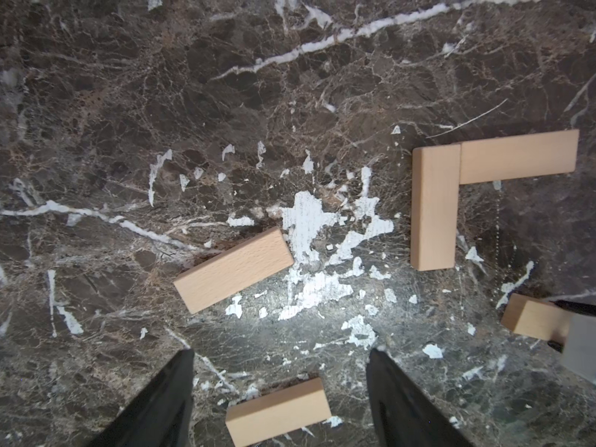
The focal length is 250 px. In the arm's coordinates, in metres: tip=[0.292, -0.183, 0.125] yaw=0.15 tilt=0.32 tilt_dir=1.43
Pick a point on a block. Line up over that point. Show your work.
Block: pixel (260, 256)
Where the gripper would land: (269, 272)
Error right in the image ≈ -0.007 m
Error up in the image ≈ 0.012 m
Image right, in the arm's axes = (cos(yaw), sin(yaw)) = (cos(0.15), sin(0.15)) = (0.989, 0.149)
Image up, in the arm's axes = (-sin(yaw), cos(yaw)) = (-0.149, 0.989)
Move = error right × image right + error up × image up = -0.007 × (0.989, 0.149) + 0.012 × (-0.149, 0.989) = (-0.009, 0.011) m
Goal = tip + move = (0.292, -0.183) + (-0.009, 0.011) = (0.283, -0.172) m
Distance to move = √((-0.009)² + 0.011²) = 0.014 m
Lined up before moving (within 0.02 m)? 0.014 < 0.02, so yes
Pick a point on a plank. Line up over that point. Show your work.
Plank: pixel (436, 162)
Where the gripper would land: (269, 272)
Error right in the image ≈ 0.123 m
Error up in the image ≈ 0.077 m
Image right, in the arm's axes = (cos(yaw), sin(yaw)) = (cos(0.15), sin(0.15)) = (0.989, 0.149)
Image up, in the arm's axes = (-sin(yaw), cos(yaw)) = (-0.149, 0.989)
Move = error right × image right + error up × image up = 0.123 × (0.989, 0.149) + 0.077 × (-0.149, 0.989) = (0.110, 0.094) m
Goal = tip + move = (0.292, -0.183) + (0.110, 0.094) = (0.402, -0.089) m
Distance to move = √(0.110² + 0.094²) = 0.145 m
Lined up before moving (within 0.02 m)? 0.145 ≥ 0.02, so no
